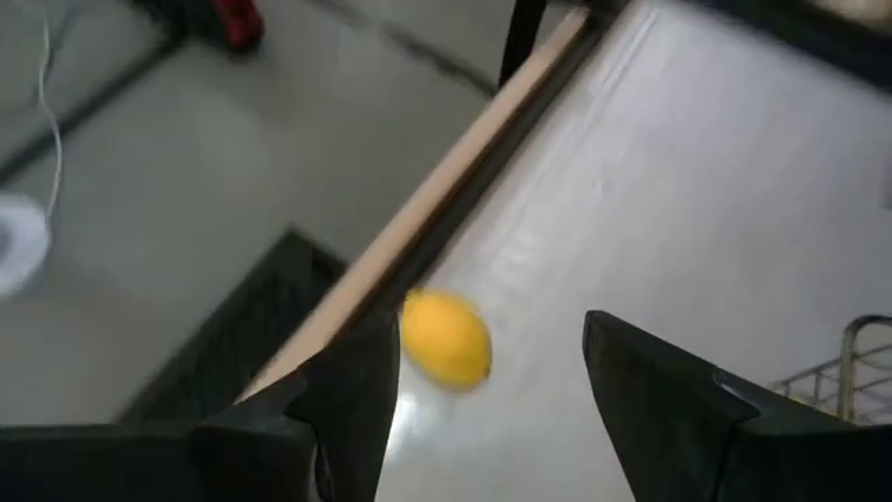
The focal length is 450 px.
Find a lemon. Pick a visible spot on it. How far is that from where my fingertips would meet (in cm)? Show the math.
Where the fingertips would meet: pixel (492, 334), depth: about 11.0 cm
Lemon: pixel (443, 332), depth: about 27.8 cm
Forward = object depth - fingertip depth = 27.8 - 11.0 = 16.8 cm
Right of the fingertips: about -1.4 cm
Down from the fingertips: about 2.8 cm
Distance = sqrt(forward^2 + right^2 + down^2) = sqrt(16.8^2 + (-1.4)^2 + 2.8^2) = 17.1 cm
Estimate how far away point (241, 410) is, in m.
0.062
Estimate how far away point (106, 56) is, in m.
1.472
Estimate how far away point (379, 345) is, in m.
0.085
